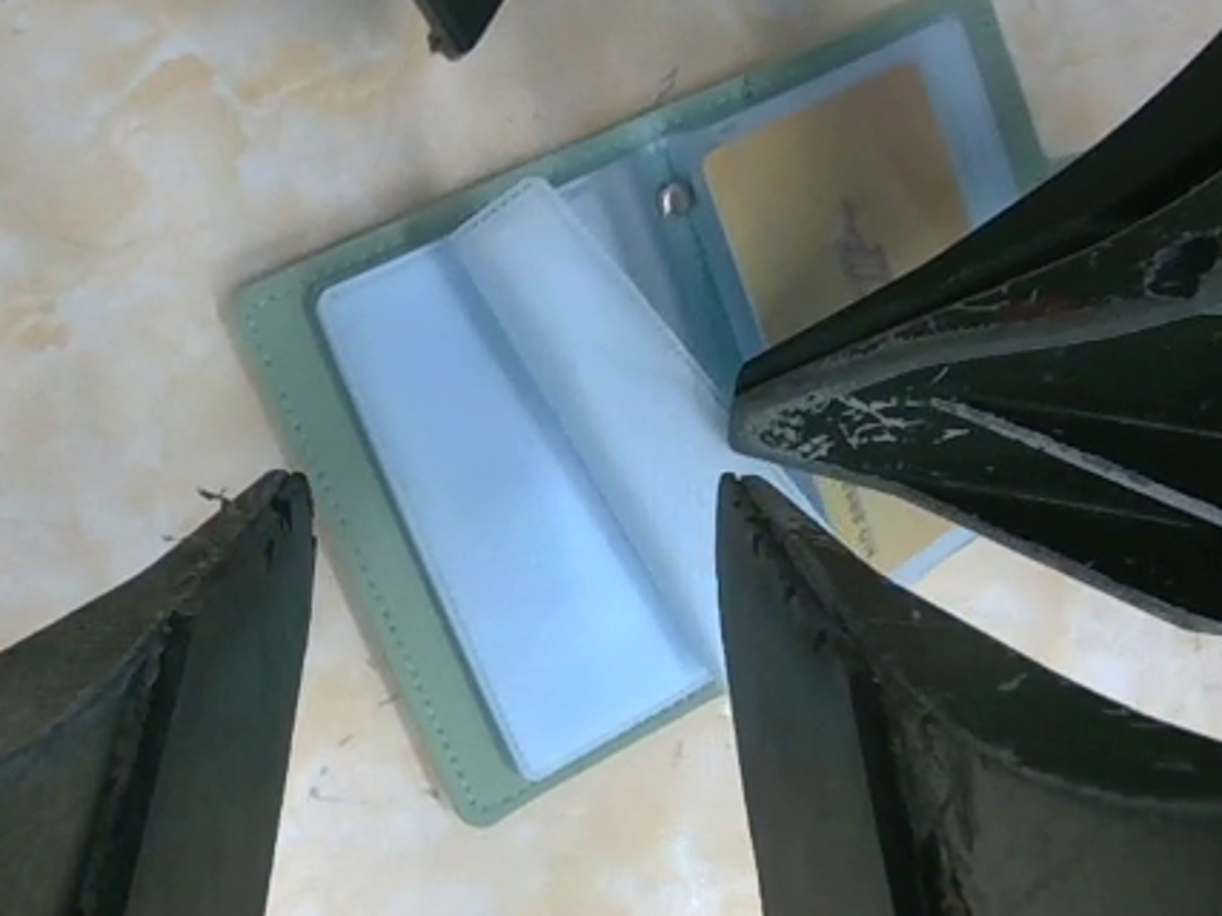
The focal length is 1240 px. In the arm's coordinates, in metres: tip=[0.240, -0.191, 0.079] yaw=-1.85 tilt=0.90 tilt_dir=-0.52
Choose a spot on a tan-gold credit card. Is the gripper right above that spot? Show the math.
Tan-gold credit card: at (834, 187)
Where the gripper would land: (404, 458)
Error right in the image ≈ 0.083 m
Error up in the image ≈ 0.049 m
Image right, in the arm's axes = (cos(yaw), sin(yaw)) = (cos(-1.85), sin(-1.85)) = (-0.276, -0.961)
Image up, in the arm's axes = (-sin(yaw), cos(yaw)) = (0.961, -0.276)
Move = error right · image right + error up · image up = 0.083 · (-0.276, -0.961) + 0.049 · (0.961, -0.276) = (0.024, -0.093) m
Goal = tip + move = (0.240, -0.191) + (0.024, -0.093) = (0.264, -0.284) m
Distance to move = √(0.024² + (-0.093)²) = 0.096 m
Lined up (within 0.02 m)? 0.096 ≥ 0.02, so no
